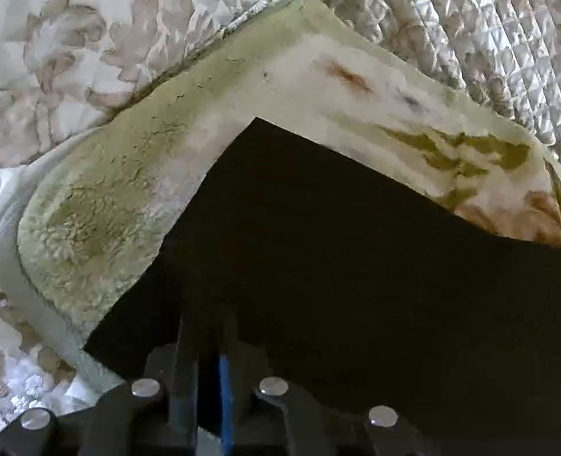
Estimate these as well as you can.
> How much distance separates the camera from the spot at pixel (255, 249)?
That's 151 millimetres.
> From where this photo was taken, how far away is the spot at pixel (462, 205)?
Estimated at 259 millimetres.
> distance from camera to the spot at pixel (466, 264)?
Approximately 189 millimetres.
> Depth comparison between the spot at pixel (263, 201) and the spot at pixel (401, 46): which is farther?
It would be the spot at pixel (401, 46).
